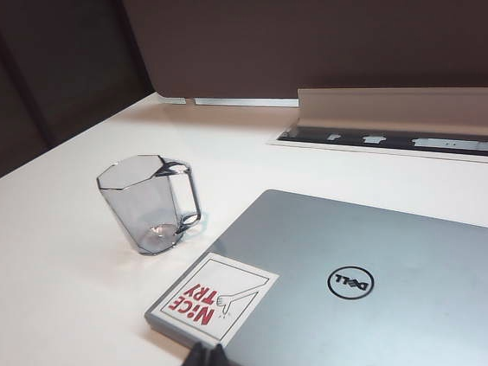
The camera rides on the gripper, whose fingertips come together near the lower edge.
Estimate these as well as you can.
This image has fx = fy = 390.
Input: Which way is the laptop seen at x=386, y=311 from the gripper, left or right?
Output: Right.
Input: Teleop check — nudging the hand 0.17 metres forward, would it still be short of the cup?
Output: Yep.
Input: Would the handle remain out ahead of the end effector after it moves 0.8 metres forward?
Output: Nope.
Input: How far does the hand have to reach forward to get level with the laptop seen at x=386, y=311?
Output: 0.168 metres.
Input: The cup, left or right of the fingertips, and how much?
Output: Left: 0.116 metres.
Input: Am I to the right of the handle, meaning I should slide left?
Output: Yep.
